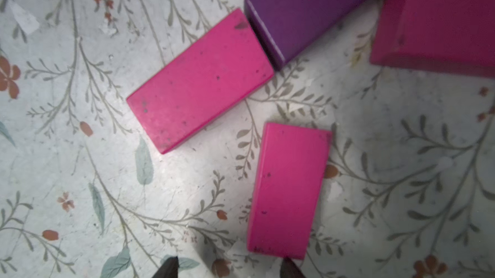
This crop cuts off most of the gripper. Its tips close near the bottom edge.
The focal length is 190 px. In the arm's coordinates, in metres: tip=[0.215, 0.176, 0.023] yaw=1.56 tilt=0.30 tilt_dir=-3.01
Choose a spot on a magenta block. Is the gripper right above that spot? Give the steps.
Magenta block: at (295, 148)
Going straight down, the gripper lands at: (232, 249)
Gap right in the image ~ 0.028 m
Gap up in the image ~ 0.058 m
Image right, in the arm's axes = (cos(yaw), sin(yaw)) = (cos(1.56), sin(1.56)) = (0.011, 1.000)
Image up, in the arm's axes = (-sin(yaw), cos(yaw)) = (-1.000, 0.011)
Move = gap right * image right + gap up * image up = 0.028 * (0.011, 1.000) + 0.058 * (-1.000, 0.011) = (-0.058, 0.029) m
Target = tip + move = (0.215, 0.176) + (-0.058, 0.029) = (0.157, 0.205) m
Distance to move = sqrt((-0.058)**2 + 0.029**2) = 0.065 m
Lined up (within 0.02 m)? 0.065 >= 0.02, so no
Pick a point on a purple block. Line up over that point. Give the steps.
Purple block: at (289, 22)
Going straight down, the gripper lands at: (232, 249)
Gap right in the image ~ 0.023 m
Gap up in the image ~ 0.103 m
Image right, in the arm's axes = (cos(yaw), sin(yaw)) = (cos(1.56), sin(1.56)) = (0.011, 1.000)
Image up, in the arm's axes = (-sin(yaw), cos(yaw)) = (-1.000, 0.011)
Move = gap right * image right + gap up * image up = 0.023 * (0.011, 1.000) + 0.103 * (-1.000, 0.011) = (-0.103, 0.024) m
Target = tip + move = (0.215, 0.176) + (-0.103, 0.024) = (0.112, 0.200) m
Distance to move = sqrt((-0.103)**2 + 0.024**2) = 0.106 m
Lined up before moving (within 0.02 m)? 0.106 >= 0.02, so no
